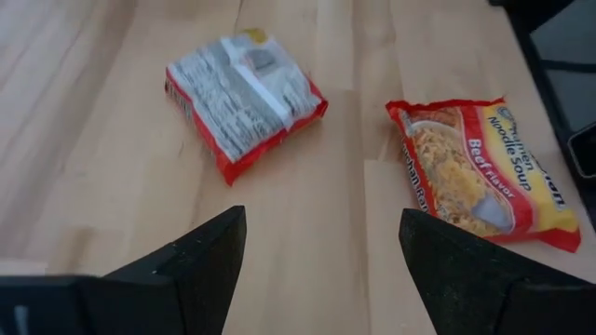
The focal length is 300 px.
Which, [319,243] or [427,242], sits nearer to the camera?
[427,242]

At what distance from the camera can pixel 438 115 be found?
25.5cm

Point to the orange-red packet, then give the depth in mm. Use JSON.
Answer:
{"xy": [484, 174], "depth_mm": 225}

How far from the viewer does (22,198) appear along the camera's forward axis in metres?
0.228

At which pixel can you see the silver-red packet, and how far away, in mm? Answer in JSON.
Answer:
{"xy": [244, 88], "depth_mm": 251}

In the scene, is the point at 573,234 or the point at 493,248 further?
the point at 573,234

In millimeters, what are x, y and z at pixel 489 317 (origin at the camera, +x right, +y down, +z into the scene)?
(41, 32, 65)

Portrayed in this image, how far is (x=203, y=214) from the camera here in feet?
0.767

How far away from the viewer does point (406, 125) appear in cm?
25.5

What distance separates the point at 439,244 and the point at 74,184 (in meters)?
0.265

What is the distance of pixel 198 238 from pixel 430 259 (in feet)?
0.212

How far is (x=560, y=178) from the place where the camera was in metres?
0.274

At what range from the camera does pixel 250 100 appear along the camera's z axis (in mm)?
247

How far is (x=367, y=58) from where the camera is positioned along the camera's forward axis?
0.327 metres

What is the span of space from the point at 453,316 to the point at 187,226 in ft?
0.644

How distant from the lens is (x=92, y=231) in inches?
8.70

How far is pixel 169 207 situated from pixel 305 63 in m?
0.196

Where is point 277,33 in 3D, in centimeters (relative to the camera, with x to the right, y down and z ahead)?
(-2.5, -15.4, 33.6)

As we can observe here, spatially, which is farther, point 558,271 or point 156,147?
point 156,147
